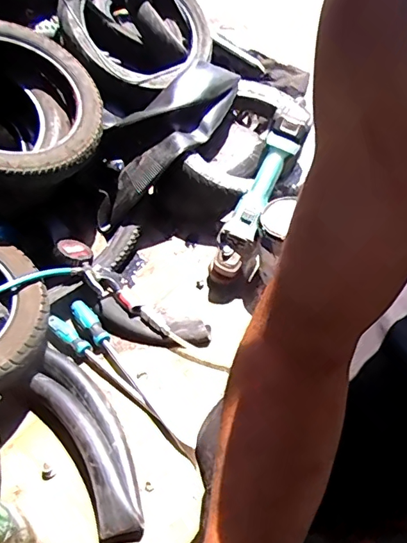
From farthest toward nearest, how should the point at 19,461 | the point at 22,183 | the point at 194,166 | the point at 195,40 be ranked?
the point at 195,40 > the point at 194,166 > the point at 22,183 > the point at 19,461

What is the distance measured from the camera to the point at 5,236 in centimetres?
93.2

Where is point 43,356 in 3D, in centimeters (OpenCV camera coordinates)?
(-26.6, 14.1, 80.8)

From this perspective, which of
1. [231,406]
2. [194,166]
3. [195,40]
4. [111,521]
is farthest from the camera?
[195,40]

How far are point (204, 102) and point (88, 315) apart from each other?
0.507 metres

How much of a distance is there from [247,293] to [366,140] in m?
0.673

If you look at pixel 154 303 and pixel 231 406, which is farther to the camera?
pixel 154 303

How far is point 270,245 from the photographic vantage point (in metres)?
0.815

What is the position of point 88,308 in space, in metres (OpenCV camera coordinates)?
(-0.208, 0.066, 0.883)

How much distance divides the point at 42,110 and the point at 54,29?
524 mm

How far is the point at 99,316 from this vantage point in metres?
0.865

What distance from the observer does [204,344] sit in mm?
841

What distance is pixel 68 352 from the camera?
0.855 m

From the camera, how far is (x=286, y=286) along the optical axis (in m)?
0.344

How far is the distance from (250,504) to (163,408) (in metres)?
0.416

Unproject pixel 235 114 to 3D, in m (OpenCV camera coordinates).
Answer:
(0.081, -0.400, 1.240)

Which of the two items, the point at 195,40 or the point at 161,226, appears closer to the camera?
the point at 161,226

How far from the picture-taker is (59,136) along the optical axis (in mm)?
952

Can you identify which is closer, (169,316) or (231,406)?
(231,406)

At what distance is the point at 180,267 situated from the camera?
967 millimetres

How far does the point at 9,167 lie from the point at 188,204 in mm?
356

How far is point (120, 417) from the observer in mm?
777

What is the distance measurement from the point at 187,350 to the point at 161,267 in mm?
201
